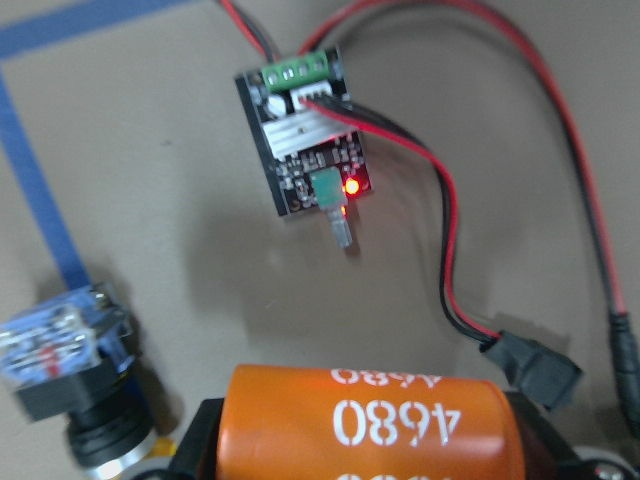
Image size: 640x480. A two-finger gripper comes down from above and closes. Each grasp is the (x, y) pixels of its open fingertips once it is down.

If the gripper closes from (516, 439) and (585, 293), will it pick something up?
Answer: Yes

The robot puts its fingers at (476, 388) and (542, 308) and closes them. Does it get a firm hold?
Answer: Yes

